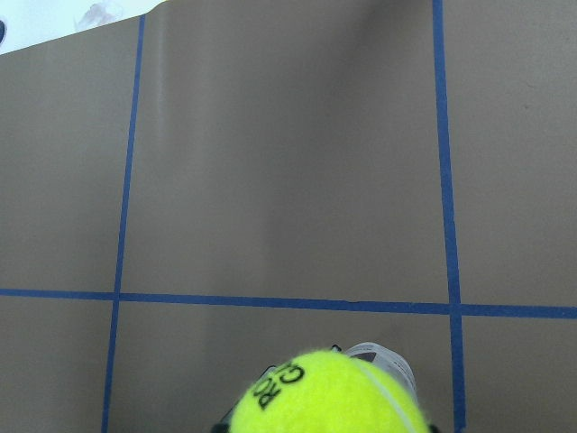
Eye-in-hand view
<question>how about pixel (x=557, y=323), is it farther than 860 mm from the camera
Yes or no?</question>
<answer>No</answer>
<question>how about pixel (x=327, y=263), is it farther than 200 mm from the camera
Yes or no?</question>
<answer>Yes</answer>
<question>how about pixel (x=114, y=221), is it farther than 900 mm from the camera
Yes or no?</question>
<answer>No</answer>
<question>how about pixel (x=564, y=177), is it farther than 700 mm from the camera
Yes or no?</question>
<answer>No</answer>
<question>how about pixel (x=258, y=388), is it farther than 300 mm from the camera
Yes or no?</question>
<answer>No</answer>
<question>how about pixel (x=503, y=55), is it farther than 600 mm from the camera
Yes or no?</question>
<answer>No</answer>
